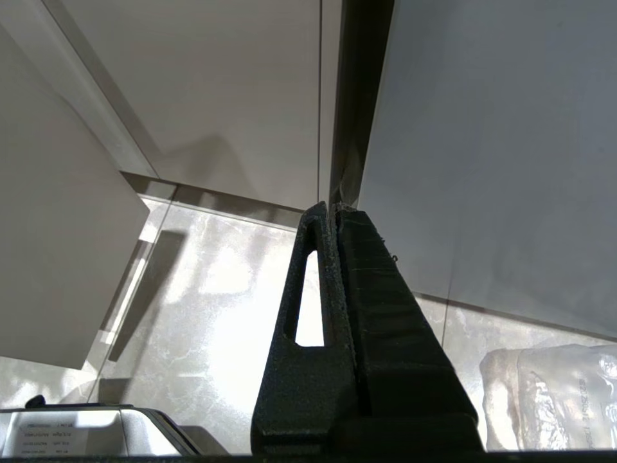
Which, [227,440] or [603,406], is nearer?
[603,406]

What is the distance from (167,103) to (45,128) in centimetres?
15.0

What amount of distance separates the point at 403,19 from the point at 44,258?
513mm

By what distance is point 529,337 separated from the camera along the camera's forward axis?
0.791 meters

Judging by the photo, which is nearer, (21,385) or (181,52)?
(181,52)

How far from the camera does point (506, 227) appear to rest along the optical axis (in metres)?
0.477

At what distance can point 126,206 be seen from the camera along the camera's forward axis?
69.6cm

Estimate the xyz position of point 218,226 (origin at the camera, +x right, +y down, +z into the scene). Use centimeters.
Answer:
(-18.6, -1.0, 84.5)

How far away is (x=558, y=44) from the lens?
26.1 cm

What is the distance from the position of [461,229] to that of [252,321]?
42.7 centimetres

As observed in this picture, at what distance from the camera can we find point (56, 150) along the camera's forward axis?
1.652 feet

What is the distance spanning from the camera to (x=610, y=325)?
678mm

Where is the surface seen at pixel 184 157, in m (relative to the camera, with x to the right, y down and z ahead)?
(-0.205, -0.123, 0.674)

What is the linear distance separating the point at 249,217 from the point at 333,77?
455 millimetres

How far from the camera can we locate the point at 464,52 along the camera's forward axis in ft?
0.924

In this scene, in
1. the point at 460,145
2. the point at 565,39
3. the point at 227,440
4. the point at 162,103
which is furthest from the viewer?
the point at 227,440

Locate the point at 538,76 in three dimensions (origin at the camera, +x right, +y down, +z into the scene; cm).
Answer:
(15.8, -10.7, 28.4)

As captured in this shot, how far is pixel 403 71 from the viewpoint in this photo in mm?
306

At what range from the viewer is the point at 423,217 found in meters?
0.502

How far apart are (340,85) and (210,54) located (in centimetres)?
14.8

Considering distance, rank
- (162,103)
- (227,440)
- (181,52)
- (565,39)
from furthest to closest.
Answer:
(227,440) > (162,103) > (181,52) > (565,39)

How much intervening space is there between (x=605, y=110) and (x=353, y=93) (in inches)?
10.08

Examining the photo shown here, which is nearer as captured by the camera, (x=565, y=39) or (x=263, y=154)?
(x=565, y=39)
